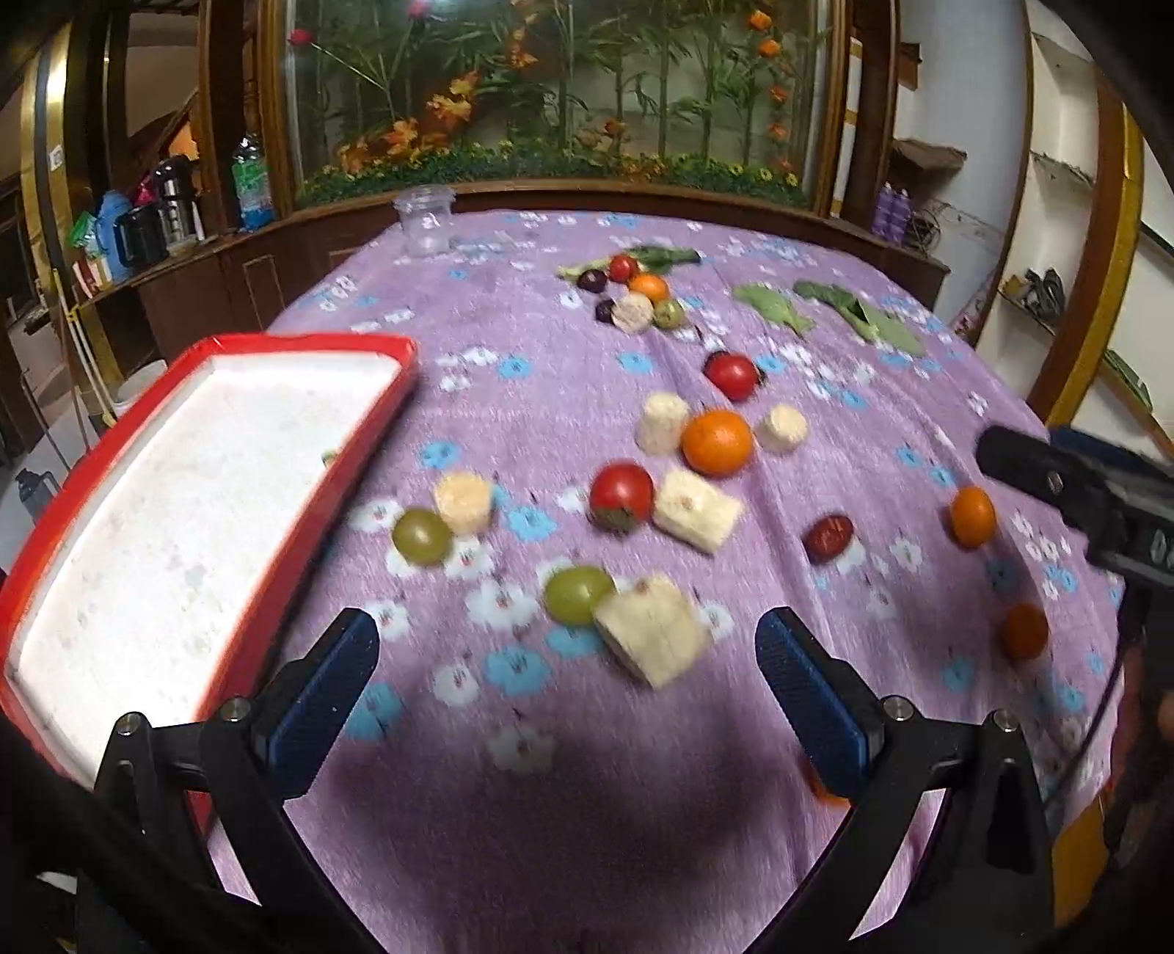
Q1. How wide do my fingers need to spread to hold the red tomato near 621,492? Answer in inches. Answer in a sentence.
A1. From the image, the width of the red tomato near 621,492 is estimated at 1.1 inches.

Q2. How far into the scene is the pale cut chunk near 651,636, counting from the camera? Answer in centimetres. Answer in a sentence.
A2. The camera is separated from the pale cut chunk near 651,636 by 13.1 centimetres.

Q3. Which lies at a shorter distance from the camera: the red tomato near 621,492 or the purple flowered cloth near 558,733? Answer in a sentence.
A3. Comparing the red tomato near 621,492 with the purple flowered cloth near 558,733, the nearer to the camera is the purple flowered cloth.

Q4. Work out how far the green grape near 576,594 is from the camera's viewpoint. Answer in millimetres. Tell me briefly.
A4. The green grape near 576,594 sits 157 millimetres from the camera.

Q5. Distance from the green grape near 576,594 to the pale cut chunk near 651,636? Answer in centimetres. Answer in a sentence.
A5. Measured in 3D, the distance from the pale cut chunk near 651,636 to the green grape near 576,594 is 3.5 centimetres.

